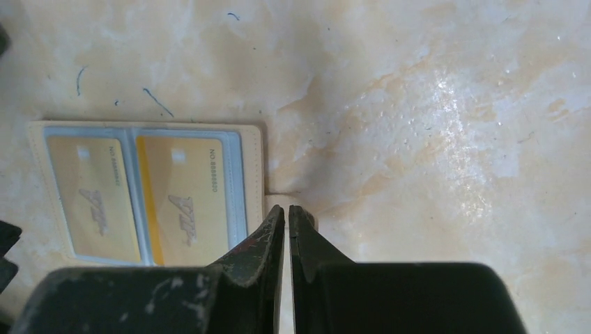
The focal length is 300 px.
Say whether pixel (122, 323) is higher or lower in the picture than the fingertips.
Lower.
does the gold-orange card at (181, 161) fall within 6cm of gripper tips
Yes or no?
No.
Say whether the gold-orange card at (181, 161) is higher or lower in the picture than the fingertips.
Higher.
